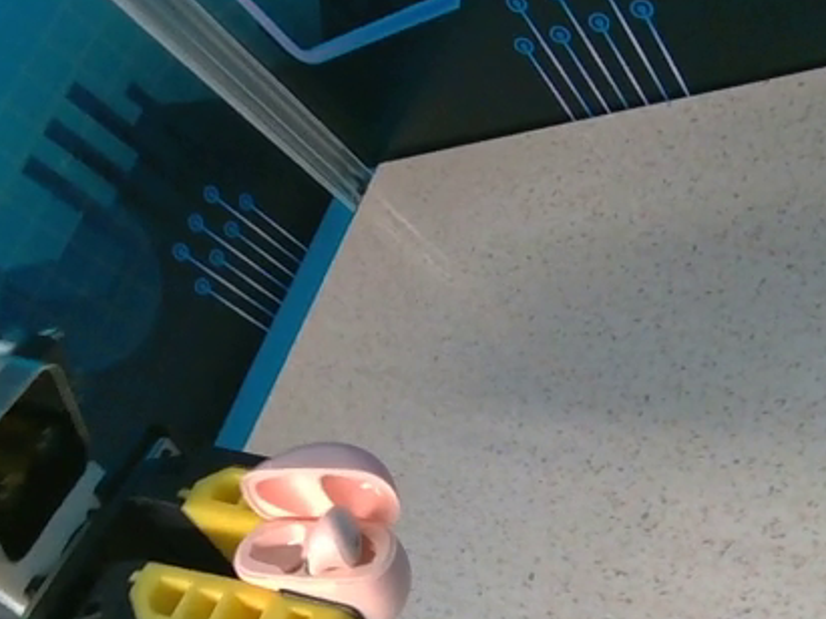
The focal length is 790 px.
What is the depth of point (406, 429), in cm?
67.1
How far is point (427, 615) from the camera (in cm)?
56.6
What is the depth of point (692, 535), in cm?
46.3
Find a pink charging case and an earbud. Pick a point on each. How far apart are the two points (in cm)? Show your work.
Pink charging case: at (292, 489), depth ≈ 21.8 cm
Earbud: at (332, 545), depth ≈ 19.8 cm
Difference in the image plane ≈ 1.8 cm
Depth difference = 21.8 - 19.8 = 2.0 cm
Total distance = √(difference in the image plane² + depth difference²) = √(1.8² + 2.0²) = 2.7 cm
